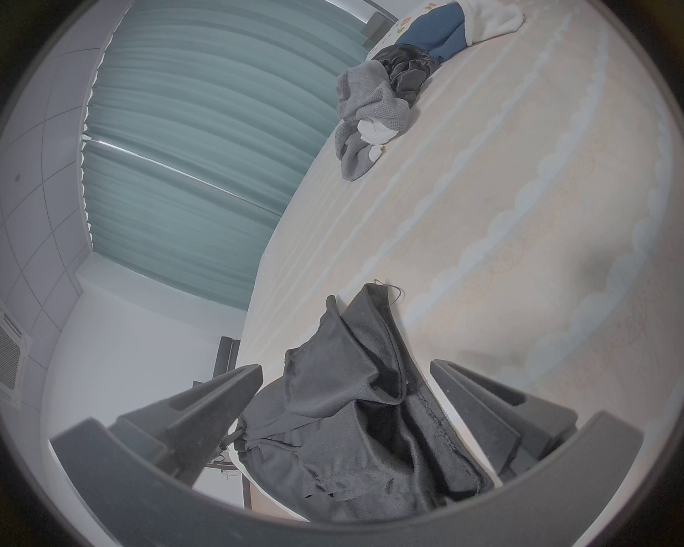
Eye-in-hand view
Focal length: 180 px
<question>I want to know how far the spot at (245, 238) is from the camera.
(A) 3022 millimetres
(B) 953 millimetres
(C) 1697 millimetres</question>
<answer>C</answer>
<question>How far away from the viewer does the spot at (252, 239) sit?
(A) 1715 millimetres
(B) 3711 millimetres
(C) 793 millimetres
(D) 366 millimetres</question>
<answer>A</answer>
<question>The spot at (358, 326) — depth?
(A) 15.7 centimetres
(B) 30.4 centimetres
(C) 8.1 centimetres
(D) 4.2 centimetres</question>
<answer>A</answer>
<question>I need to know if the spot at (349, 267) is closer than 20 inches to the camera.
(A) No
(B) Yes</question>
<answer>B</answer>
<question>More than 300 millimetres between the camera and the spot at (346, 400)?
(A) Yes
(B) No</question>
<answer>B</answer>
